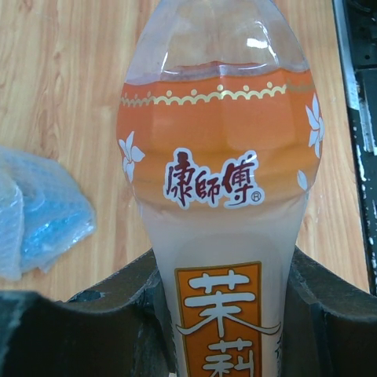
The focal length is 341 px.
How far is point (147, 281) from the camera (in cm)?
8.6
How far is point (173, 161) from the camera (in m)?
0.070
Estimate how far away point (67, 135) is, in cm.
42.0
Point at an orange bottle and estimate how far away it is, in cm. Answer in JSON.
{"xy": [220, 149], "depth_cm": 6.9}
